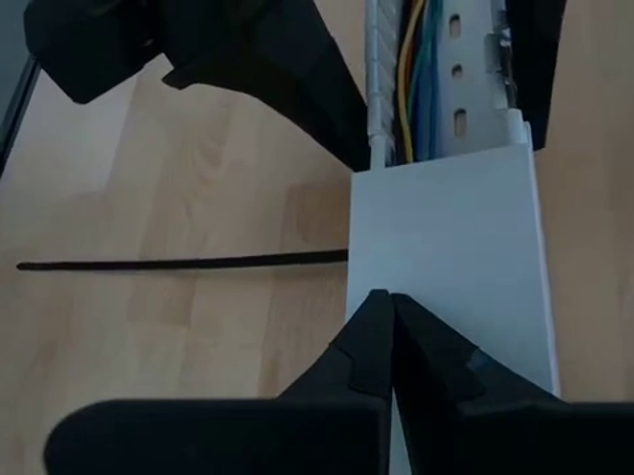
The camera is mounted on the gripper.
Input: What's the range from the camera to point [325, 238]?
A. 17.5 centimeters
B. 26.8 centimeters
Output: A
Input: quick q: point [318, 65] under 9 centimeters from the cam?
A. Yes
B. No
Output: B
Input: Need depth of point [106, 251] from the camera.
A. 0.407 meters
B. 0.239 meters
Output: B
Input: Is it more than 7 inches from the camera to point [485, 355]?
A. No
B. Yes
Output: A
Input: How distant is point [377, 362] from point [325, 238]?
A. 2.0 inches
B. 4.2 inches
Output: B
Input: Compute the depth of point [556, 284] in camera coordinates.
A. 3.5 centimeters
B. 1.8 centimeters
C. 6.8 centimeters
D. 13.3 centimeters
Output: D
